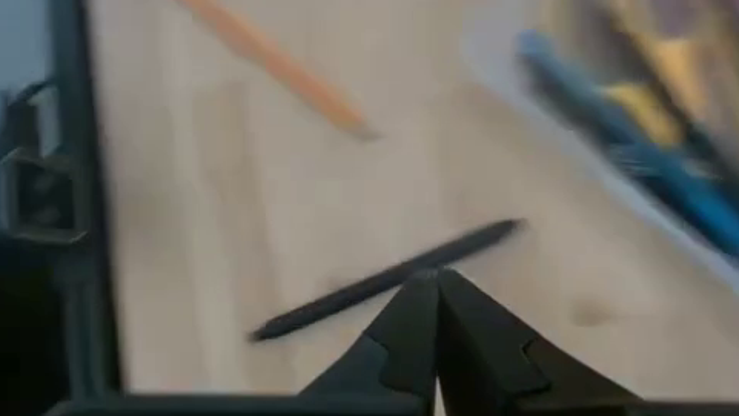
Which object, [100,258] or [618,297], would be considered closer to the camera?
[618,297]

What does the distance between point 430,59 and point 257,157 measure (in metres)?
0.108

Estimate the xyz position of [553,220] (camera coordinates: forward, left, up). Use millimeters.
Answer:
(242, -90, -6)

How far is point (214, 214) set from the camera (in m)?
0.277

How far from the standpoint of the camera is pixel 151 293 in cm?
27.7

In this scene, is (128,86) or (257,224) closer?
(257,224)

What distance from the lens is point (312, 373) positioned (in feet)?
0.828

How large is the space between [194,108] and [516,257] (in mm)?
197

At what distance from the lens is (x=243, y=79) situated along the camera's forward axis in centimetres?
28.8

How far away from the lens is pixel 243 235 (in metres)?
0.272

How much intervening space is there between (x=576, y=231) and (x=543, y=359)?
191 mm

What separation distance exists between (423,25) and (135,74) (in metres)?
0.174

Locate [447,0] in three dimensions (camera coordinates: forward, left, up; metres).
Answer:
(0.270, -0.043, 0.113)

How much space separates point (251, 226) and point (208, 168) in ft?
0.142

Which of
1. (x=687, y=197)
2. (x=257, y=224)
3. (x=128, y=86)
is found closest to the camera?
(x=687, y=197)

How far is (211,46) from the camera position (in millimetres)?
296

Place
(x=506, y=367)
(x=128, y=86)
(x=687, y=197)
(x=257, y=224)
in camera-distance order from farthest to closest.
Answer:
(x=128, y=86), (x=257, y=224), (x=687, y=197), (x=506, y=367)

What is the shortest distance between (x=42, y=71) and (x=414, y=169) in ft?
0.789

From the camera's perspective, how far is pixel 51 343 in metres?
0.281

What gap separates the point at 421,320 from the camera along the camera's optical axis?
0.254 ft

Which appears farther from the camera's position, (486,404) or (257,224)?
(257,224)

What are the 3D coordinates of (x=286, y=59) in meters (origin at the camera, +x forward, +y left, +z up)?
(0.284, 0.047, 0.084)

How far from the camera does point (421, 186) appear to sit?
0.843 ft
